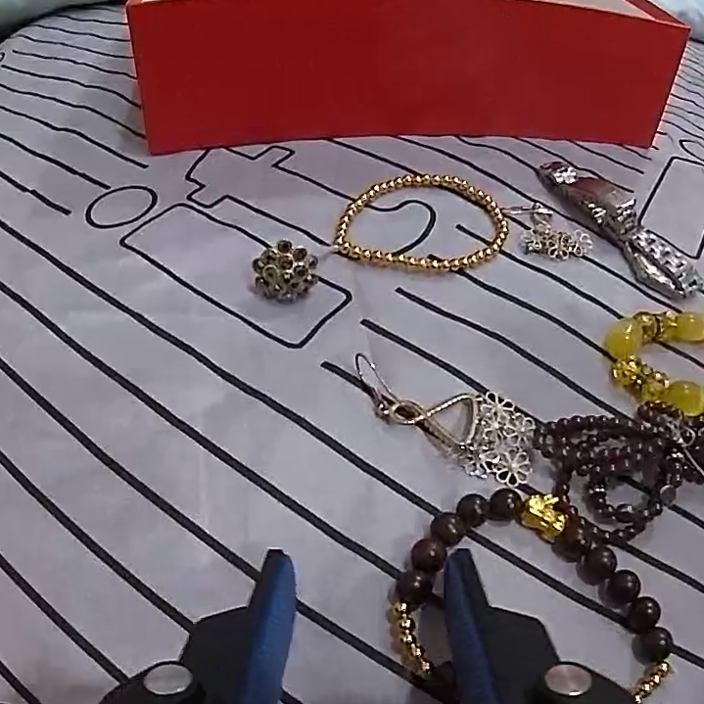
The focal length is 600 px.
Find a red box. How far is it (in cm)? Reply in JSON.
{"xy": [264, 31], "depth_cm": 17.9}
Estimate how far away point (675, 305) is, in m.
0.185
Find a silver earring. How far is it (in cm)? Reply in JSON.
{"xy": [488, 438], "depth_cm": 15.0}
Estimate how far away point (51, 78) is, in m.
0.259
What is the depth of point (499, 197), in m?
0.208
